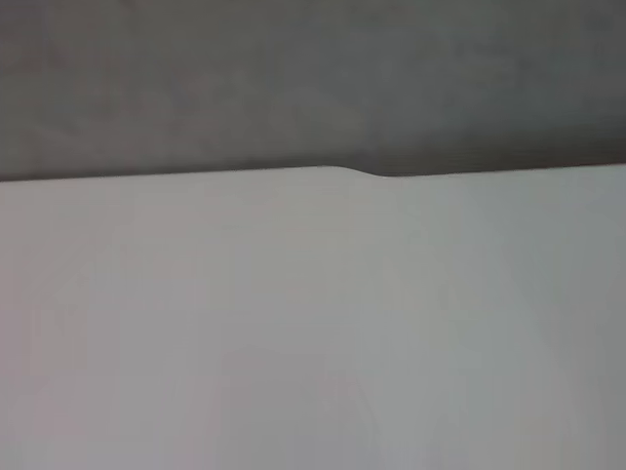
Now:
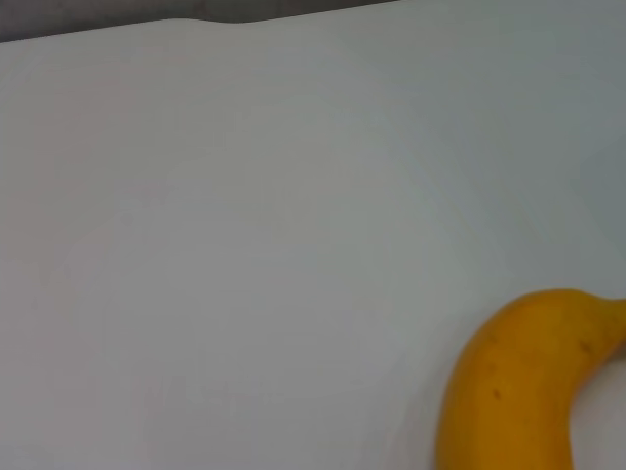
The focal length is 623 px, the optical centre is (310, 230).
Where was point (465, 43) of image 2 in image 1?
[597, 224]
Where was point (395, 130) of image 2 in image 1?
[532, 304]
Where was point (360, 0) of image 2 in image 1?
[502, 162]
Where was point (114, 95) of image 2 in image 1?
[298, 236]
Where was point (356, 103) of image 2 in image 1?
[498, 271]
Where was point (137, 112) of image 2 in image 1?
[316, 254]
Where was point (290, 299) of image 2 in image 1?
[441, 451]
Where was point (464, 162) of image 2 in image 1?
[592, 345]
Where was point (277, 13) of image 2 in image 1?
[429, 167]
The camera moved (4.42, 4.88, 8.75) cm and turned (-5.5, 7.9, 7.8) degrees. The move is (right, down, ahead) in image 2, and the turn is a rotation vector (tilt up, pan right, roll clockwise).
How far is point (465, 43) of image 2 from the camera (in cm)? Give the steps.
In image 1: (597, 224)
Lens distortion: small
With the camera's turn undone = (597, 224) rotated by (5.5, -7.9, -7.8) degrees = (493, 134)
Parallax in y = 134 − 43 = 91 px
Pixels from centre = 134 − 230 = -96 px
Depth = (focal length × move down − pixels from centre × move ahead) / parallax = (623 × 4.88 − (-96) × 8.75) / 91 = (3040.24 − (-840)) / 91 = 3880.24 / 91 = 42.6 cm
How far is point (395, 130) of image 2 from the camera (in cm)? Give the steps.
In image 1: (532, 304)
Lens distortion: small
With the camera's turn undone = (532, 304) rotated by (5.5, -7.9, -7.8) degrees = (442, 219)
Parallax in y = 219 − 130 = 89 px
Pixels from centre = 219 − 230 = -11 px
Depth = (focal length × move down − pixels from centre × move ahead) / parallax = (623 × 4.88 − (-11) × 8.75) / 89 = (3040.24 − (-96.25)) / 89 = 3136.49 / 89 = 35.2 cm
